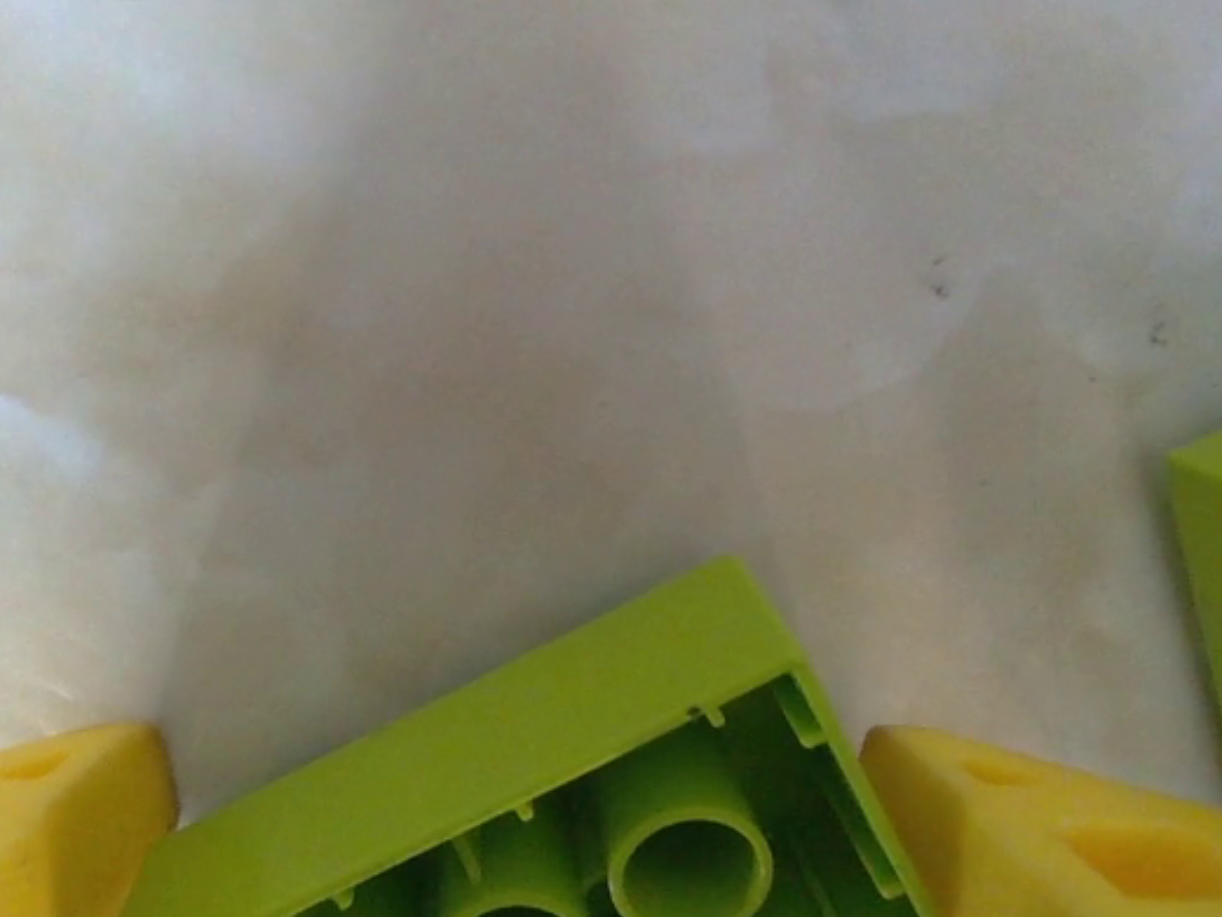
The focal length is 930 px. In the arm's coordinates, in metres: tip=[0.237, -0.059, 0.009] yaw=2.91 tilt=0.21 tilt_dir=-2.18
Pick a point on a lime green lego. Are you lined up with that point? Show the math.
Lime green lego: pixel (641, 805)
Spot straight below the gripper: (510, 768)
Gap right in the image: about 0.008 m
Gap up in the image: about 0.011 m, ignoring height (the point only appears below the landing spot because of the viewpoint)
Image right, in the arm's axes = (cos(yaw), sin(yaw)) = (cos(2.91), sin(2.91)) = (-0.973, 0.230)
Image up, in the arm's axes = (-sin(yaw), cos(yaw)) = (-0.230, -0.973)
Move = gap right * image right + gap up * image up = 0.008 * (-0.973, 0.230) + 0.011 * (-0.230, -0.973) = (-0.010, -0.009) m
Goal = tip + move = (0.237, -0.059) + (-0.010, -0.009) = (0.227, -0.068) m
Length of the move = sqrt((-0.010)^2 + (-0.009)^2) = 0.013 m
Lined up (within 0.02 m)? 0.013 < 0.02, so yes
